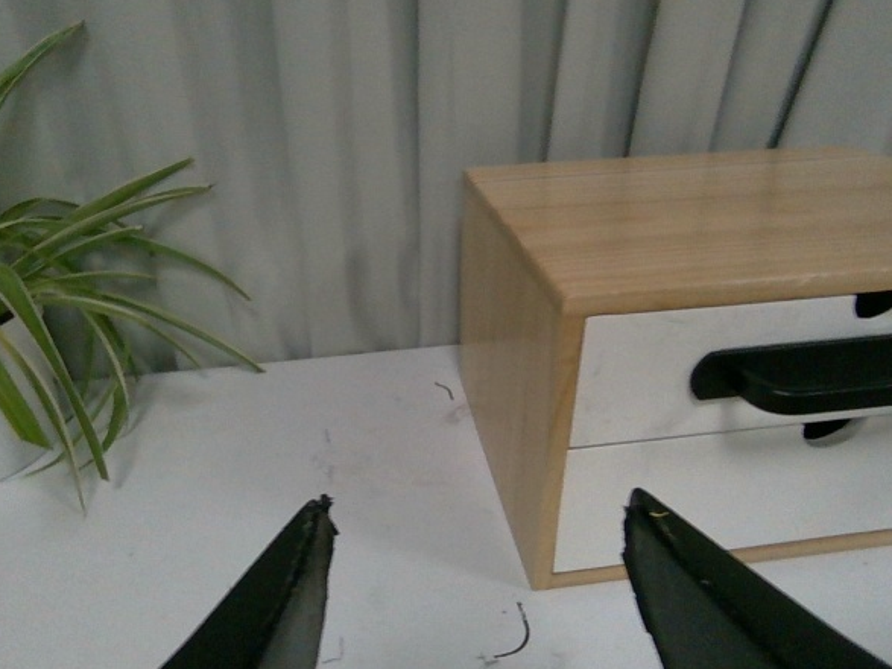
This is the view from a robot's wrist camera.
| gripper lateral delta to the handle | 185 mm right. |
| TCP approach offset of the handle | 168 mm. |
